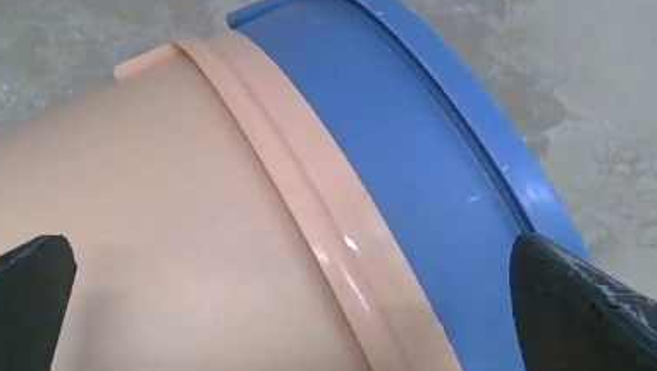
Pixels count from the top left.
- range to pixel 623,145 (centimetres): 47.1
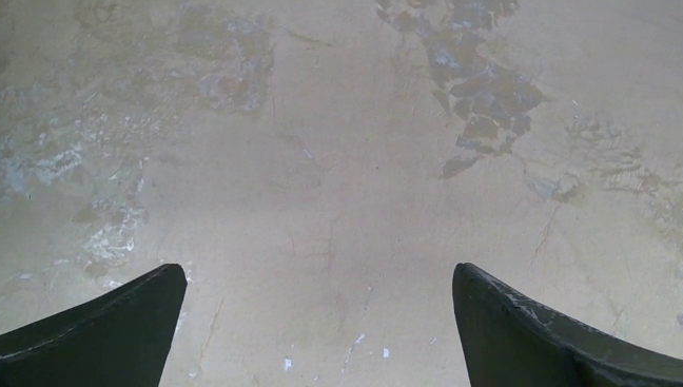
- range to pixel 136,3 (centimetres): 33.5
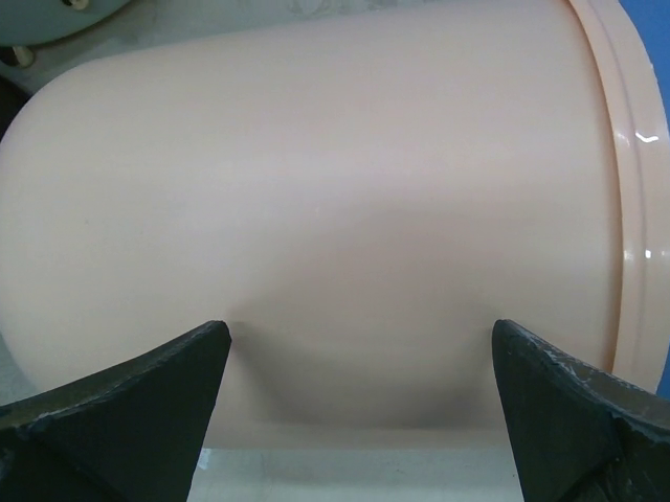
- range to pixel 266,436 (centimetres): 17.6
